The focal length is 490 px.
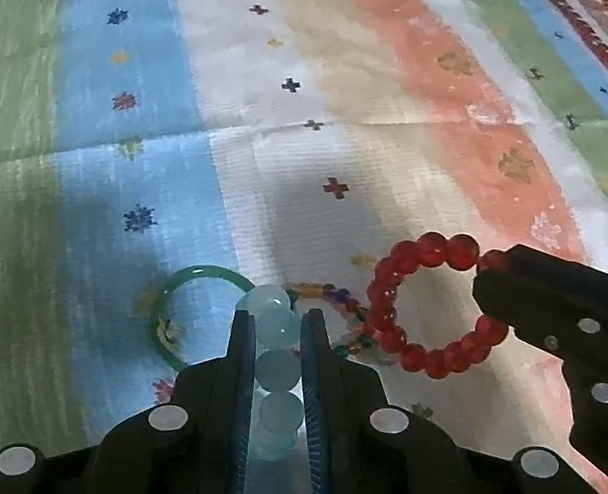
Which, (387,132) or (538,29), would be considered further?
(538,29)

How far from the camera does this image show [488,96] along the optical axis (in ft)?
1.530

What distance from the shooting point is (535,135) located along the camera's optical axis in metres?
0.458

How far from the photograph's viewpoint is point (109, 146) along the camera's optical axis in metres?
0.335

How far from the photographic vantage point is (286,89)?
1.314ft

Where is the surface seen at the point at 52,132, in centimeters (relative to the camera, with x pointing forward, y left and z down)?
(33.1, 19.1, -8.4)

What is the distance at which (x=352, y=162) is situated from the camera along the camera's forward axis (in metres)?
0.375

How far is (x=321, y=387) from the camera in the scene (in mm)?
93

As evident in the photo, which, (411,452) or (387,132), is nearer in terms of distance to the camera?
(411,452)

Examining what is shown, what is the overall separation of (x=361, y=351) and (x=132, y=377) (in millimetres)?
141

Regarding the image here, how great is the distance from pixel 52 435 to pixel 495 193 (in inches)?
14.91

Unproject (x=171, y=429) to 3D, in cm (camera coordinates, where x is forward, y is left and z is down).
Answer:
(7.6, 2.2, 3.1)

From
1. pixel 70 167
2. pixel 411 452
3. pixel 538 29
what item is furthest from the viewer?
pixel 538 29

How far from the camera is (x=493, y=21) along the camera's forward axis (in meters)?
0.561

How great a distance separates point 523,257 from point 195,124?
10.74 inches

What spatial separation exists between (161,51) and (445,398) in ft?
1.181

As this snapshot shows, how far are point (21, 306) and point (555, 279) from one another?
28.2 centimetres

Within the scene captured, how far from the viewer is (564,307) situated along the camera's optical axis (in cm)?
13.7

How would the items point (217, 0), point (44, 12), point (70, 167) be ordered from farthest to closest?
point (217, 0) > point (44, 12) > point (70, 167)

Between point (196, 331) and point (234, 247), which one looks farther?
point (234, 247)

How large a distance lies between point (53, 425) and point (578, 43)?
0.786m

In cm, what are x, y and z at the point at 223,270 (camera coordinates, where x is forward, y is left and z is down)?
(31.1, 5.1, 1.6)

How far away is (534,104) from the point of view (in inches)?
19.16
